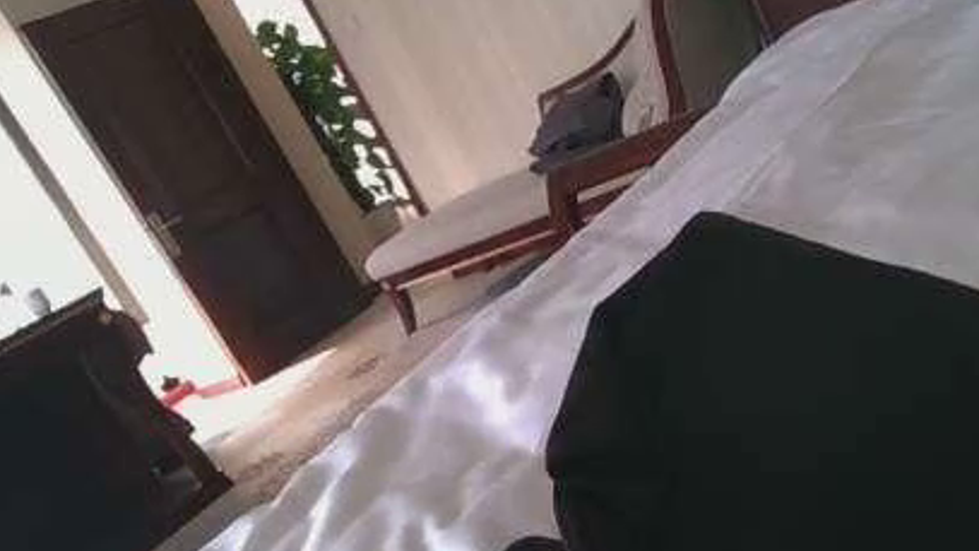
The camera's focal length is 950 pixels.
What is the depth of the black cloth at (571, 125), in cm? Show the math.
Physical span: about 39.6 cm
Opposite edges: (529, 147), (622, 100)
Span in the image = sqrt((622 - 529)^2 + (147 - 100)^2) = 104 px
Distance = focal length * physical span / span in the image = 950 * 39.6 / 104 = 361.7 cm
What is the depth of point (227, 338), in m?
4.636
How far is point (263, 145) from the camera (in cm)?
497.2
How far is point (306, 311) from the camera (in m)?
4.986
